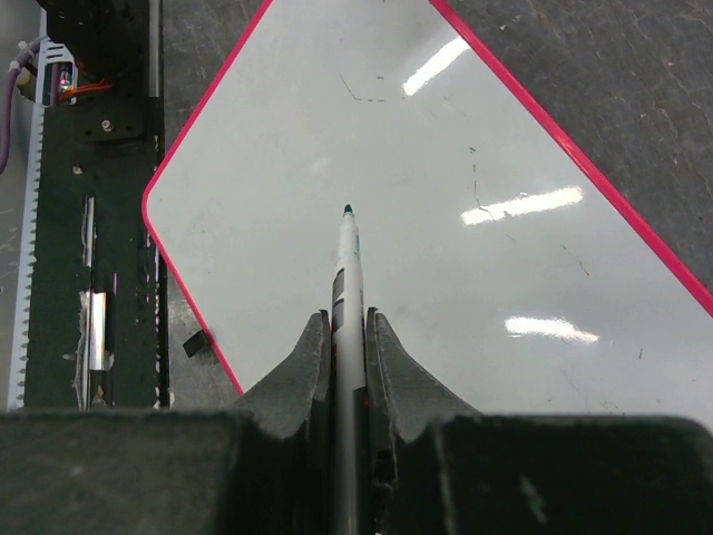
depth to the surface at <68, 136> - 48.3cm
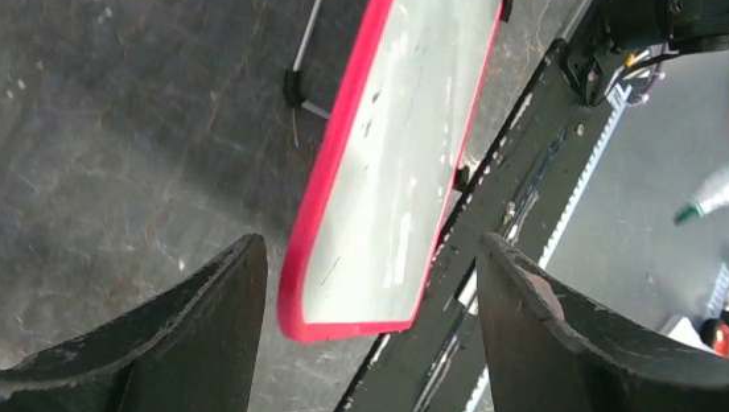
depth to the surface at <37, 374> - 6.7cm
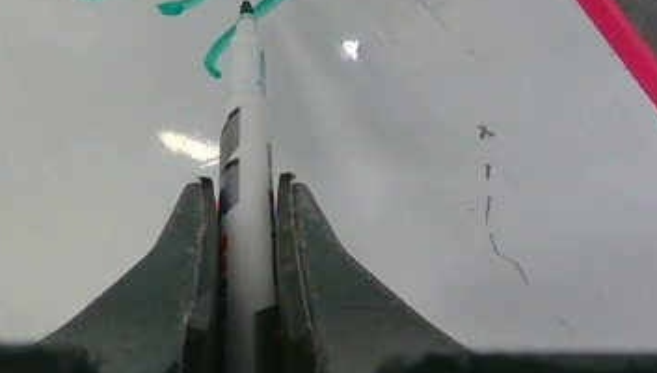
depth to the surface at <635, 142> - 18.7cm
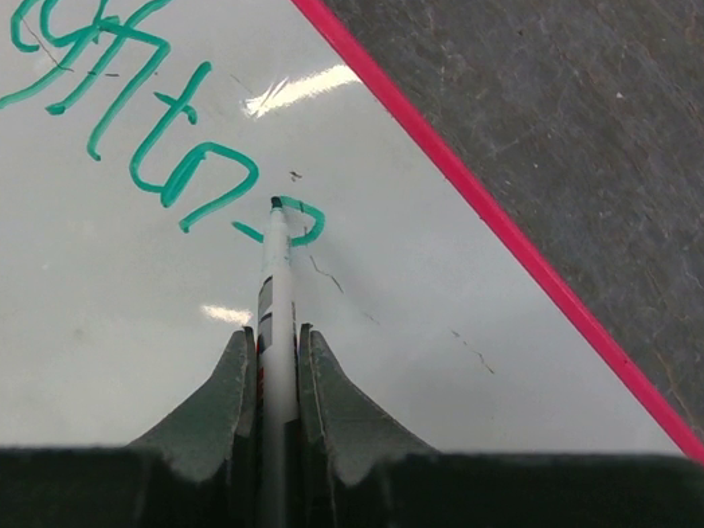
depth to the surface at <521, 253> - 18.0cm
